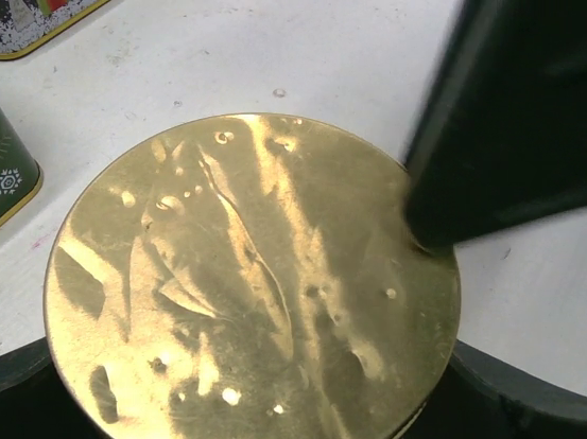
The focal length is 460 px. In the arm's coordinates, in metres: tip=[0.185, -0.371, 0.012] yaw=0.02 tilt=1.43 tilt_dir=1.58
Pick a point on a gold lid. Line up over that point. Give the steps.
Gold lid: at (248, 302)
Spot straight below the gripper: (260, 312)
Gap right in the image ~ -0.002 m
Gap up in the image ~ -0.025 m (measured in the arm's xy plane; from this camera angle, the point appears above the landing spot)
Image right, in the arm's axes = (cos(yaw), sin(yaw)) = (cos(0.02), sin(0.02)) = (1.000, 0.020)
Image up, in the arm's axes = (-sin(yaw), cos(yaw)) = (-0.020, 1.000)
Move = gap right * image right + gap up * image up = -0.002 * (1.000, 0.020) + (-0.025) * (-0.020, 1.000) = (-0.002, -0.025) m
New position = tip + move = (0.185, -0.371) + (-0.002, -0.025) = (0.183, -0.396) m
Length of the move = sqrt((-0.002)**2 + (-0.025)**2) = 0.025 m
Lined up before the move (within 0.02 m)? 0.025 >= 0.02, so no
